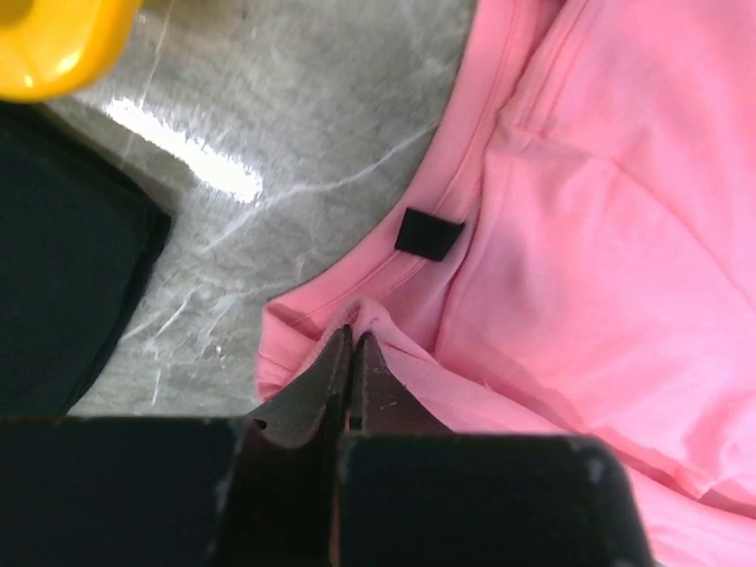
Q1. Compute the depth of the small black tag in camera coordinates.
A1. ~16.9 centimetres.

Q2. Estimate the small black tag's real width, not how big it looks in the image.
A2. ~2.1 centimetres.

